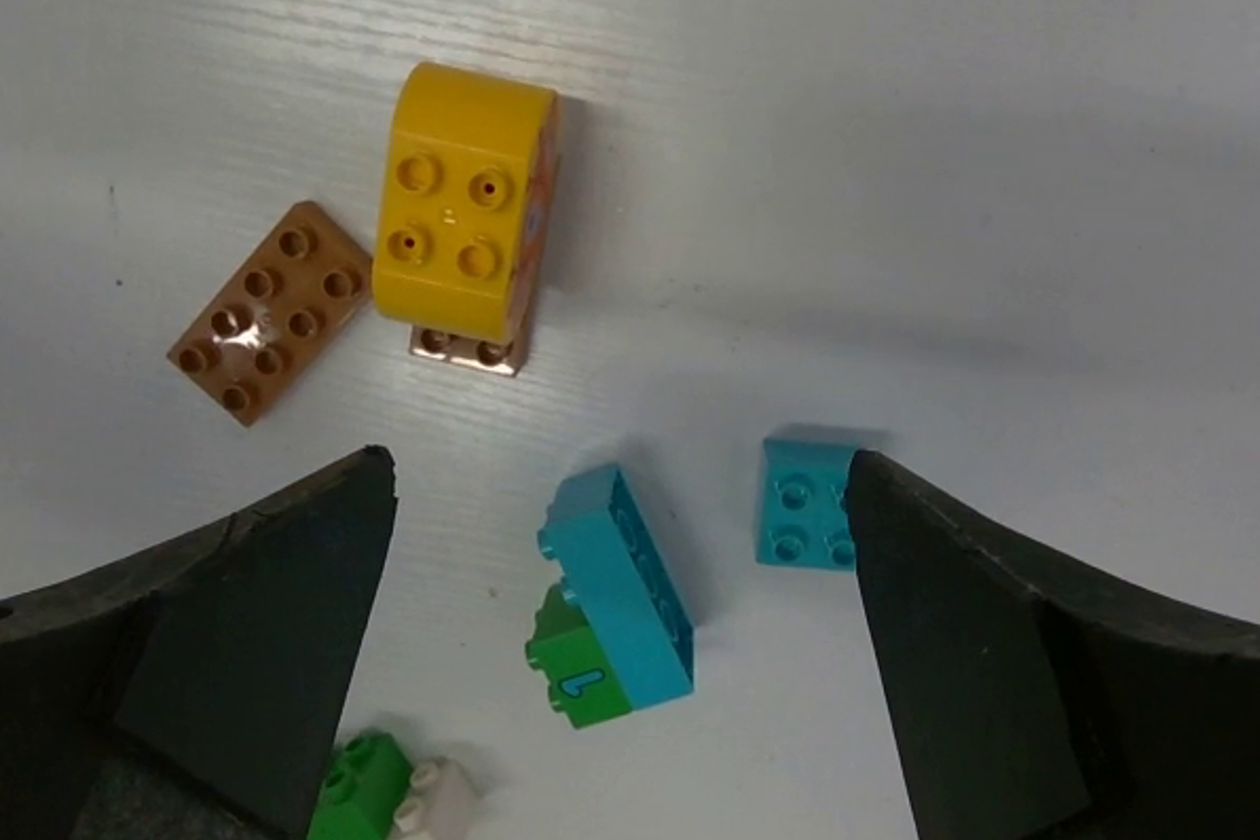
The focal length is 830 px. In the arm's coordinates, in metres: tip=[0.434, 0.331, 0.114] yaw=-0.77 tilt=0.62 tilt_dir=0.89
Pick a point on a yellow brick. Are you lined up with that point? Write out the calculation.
Yellow brick: pixel (457, 191)
Spot straight below the gripper: (653, 348)
Error right in the image ≈ -0.041 m
Error up in the image ≈ 0.047 m
Image right, in the arm's axes = (cos(yaw), sin(yaw)) = (cos(-0.77), sin(-0.77)) = (0.718, -0.696)
Image up, in the arm's axes = (-sin(yaw), cos(yaw)) = (0.696, 0.718)
Move = error right * image right + error up * image up = -0.041 * (0.718, -0.696) + 0.047 * (0.696, 0.718) = (0.003, 0.062) m
Goal = tip + move = (0.434, 0.331) + (0.003, 0.062) = (0.437, 0.393) m
Distance to move = sqrt(0.003^2 + 0.062^2) = 0.062 m
Lined up (within 0.02 m)? 0.062 >= 0.02, so no
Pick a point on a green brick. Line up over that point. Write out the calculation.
Green brick: pixel (569, 673)
Spot straight below the gripper: (653, 348)
Error right in the image ≈ -0.022 m
Error up in the image ≈ -0.089 m
Image right, in the arm's axes = (cos(yaw), sin(yaw)) = (cos(-0.77), sin(-0.77)) = (0.718, -0.696)
Image up, in the arm's axes = (-sin(yaw), cos(yaw)) = (0.696, 0.718)
Move = error right * image right + error up * image up = -0.022 * (0.718, -0.696) + (-0.089) * (0.696, 0.718) = (-0.078, -0.049) m
Goal = tip + move = (0.434, 0.331) + (-0.078, -0.049) = (0.356, 0.282) m
Distance to move = sqrt((-0.078)^2 + (-0.049)^2) = 0.092 m
Lined up before moving (within 0.02 m)? 0.092 >= 0.02, so no
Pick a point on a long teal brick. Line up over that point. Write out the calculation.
Long teal brick: pixel (626, 574)
Spot straight below the gripper: (653, 348)
Error right in the image ≈ -0.006 m
Error up in the image ≈ -0.057 m
Image right, in the arm's axes = (cos(yaw), sin(yaw)) = (cos(-0.77), sin(-0.77)) = (0.718, -0.696)
Image up, in the arm's axes = (-sin(yaw), cos(yaw)) = (0.696, 0.718)
Move = error right * image right + error up * image up = -0.006 * (0.718, -0.696) + (-0.057) * (0.696, 0.718) = (-0.044, -0.037) m
Goal = tip + move = (0.434, 0.331) + (-0.044, -0.037) = (0.390, 0.294) m
Distance to move = sqrt((-0.044)^2 + (-0.037)^2) = 0.057 m
Lined up before moving (within 0.02 m)? 0.057 >= 0.02, so no
